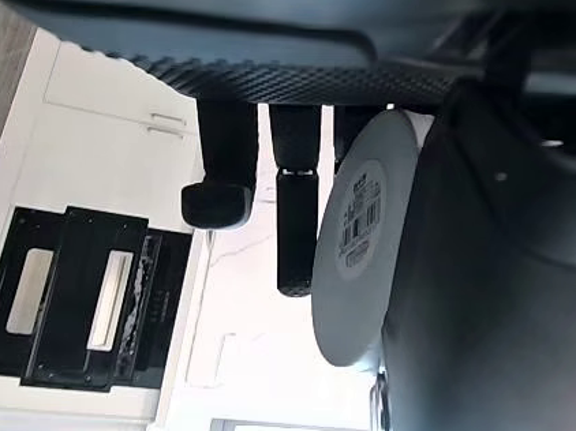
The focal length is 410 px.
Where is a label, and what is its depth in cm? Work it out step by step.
Location: (359, 228)
Opposite edges: (350, 278), (370, 160)
Size in the image = sqrt((370 - 350)^2 + (278 - 160)^2) = 120 px
Physical size ≈ 2.9 cm
Distance = focal length * physical size / size in the image = 410 * 2.9 / 120 = 9.9 cm
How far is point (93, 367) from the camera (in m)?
1.200
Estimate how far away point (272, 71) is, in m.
0.079
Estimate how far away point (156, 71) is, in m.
0.083
